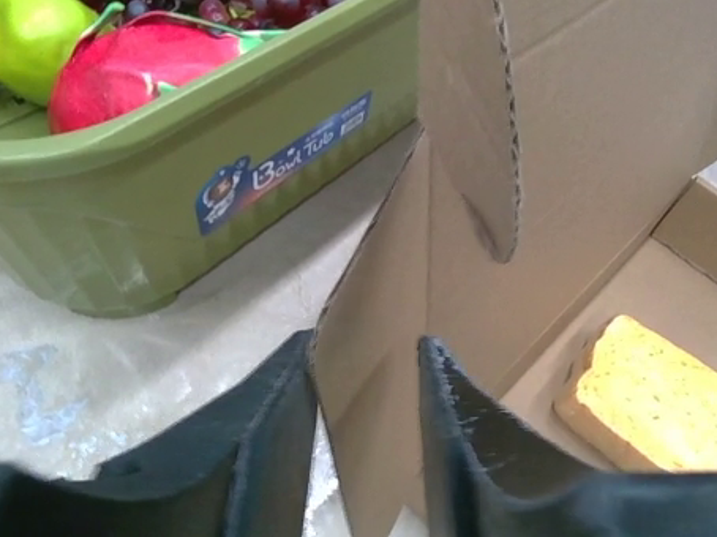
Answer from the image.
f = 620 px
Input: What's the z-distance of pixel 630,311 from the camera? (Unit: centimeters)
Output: around 38.8 cm
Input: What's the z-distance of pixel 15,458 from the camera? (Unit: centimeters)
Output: around 31.4 cm
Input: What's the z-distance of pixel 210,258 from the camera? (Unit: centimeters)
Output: around 34.2 cm
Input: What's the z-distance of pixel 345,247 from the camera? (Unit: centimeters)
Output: around 39.4 cm
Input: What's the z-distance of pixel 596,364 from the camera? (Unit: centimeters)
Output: around 32.8 cm
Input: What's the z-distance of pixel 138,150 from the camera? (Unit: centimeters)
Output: around 21.9 cm
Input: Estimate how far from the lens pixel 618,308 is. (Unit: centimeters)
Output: around 38.8 cm
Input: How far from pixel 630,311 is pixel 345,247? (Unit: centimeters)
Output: around 18.9 cm
